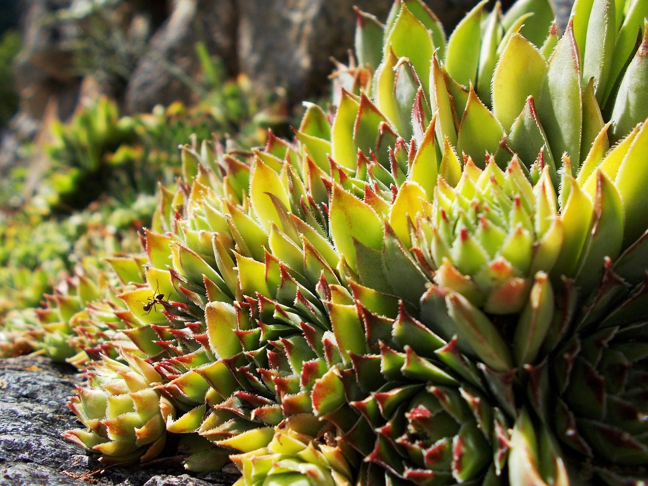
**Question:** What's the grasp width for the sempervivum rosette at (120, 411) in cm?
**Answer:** around 2.9 cm

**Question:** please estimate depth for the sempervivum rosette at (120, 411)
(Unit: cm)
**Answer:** around 18.5 cm

